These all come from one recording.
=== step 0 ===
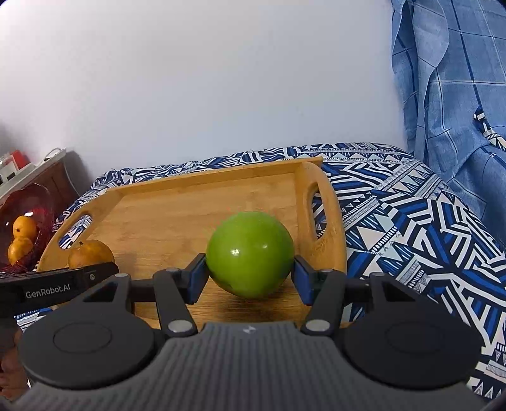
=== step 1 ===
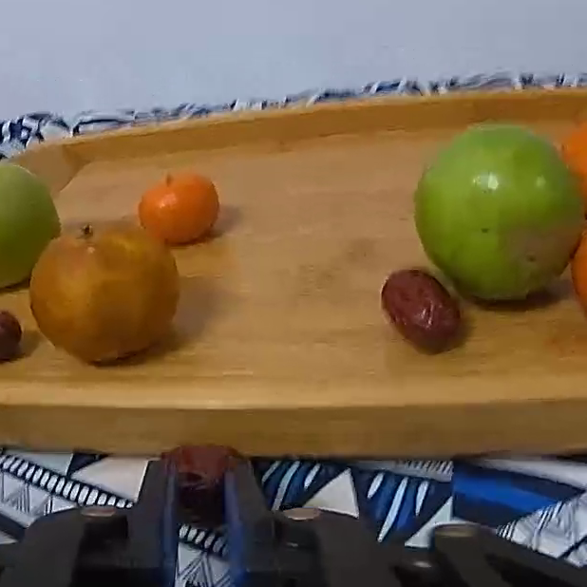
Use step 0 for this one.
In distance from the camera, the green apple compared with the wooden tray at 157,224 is closer.
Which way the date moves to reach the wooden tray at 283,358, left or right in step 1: left.
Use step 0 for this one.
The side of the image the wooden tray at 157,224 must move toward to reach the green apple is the right.
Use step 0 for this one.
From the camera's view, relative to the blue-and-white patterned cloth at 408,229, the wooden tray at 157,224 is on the left.
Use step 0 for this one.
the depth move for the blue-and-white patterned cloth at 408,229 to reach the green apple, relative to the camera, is closer
